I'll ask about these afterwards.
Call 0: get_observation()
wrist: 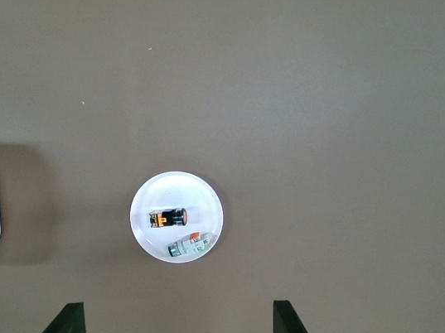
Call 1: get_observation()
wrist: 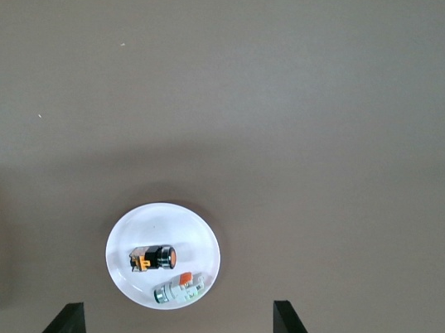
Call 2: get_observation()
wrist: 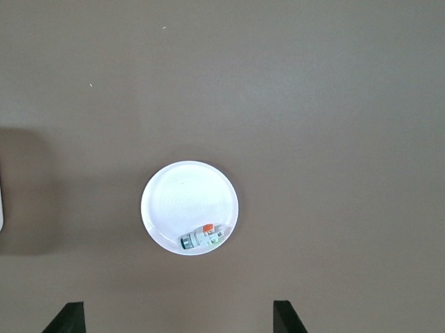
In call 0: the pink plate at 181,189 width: 185 millimeters
